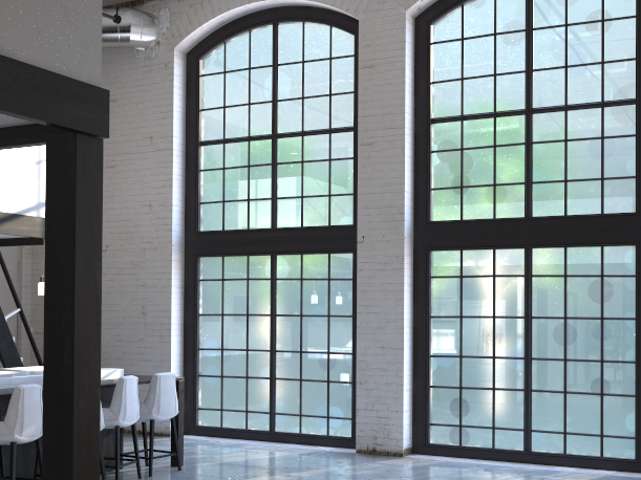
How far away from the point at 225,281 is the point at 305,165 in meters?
1.74

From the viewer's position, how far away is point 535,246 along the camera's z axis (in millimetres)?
9542

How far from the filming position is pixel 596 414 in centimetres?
919

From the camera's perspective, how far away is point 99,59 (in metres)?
3.75

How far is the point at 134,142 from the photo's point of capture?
38.3ft

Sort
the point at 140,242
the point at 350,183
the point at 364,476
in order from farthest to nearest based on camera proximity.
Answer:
the point at 140,242, the point at 350,183, the point at 364,476

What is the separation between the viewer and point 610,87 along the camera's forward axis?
9399 mm

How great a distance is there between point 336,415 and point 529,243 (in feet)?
9.52

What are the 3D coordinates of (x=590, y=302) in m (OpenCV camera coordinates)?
(2.68, 0.62, 9.31)

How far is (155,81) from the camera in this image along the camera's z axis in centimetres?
1157

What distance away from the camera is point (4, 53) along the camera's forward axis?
10.8ft

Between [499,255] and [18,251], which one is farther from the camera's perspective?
[18,251]

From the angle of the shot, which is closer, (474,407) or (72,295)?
(72,295)

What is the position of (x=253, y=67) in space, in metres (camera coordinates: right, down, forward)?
(-0.81, -2.07, 11.31)

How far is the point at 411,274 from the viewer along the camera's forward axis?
397 inches

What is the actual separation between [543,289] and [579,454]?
5.52ft

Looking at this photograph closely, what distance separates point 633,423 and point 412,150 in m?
3.62

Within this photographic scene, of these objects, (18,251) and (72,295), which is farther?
(18,251)

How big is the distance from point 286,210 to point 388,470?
3472mm

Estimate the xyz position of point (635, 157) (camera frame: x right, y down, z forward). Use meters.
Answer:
(3.06, -0.79, 9.23)

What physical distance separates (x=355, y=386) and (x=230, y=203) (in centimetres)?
274

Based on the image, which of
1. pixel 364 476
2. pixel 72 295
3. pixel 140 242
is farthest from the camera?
pixel 140 242

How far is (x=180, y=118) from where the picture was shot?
11550mm
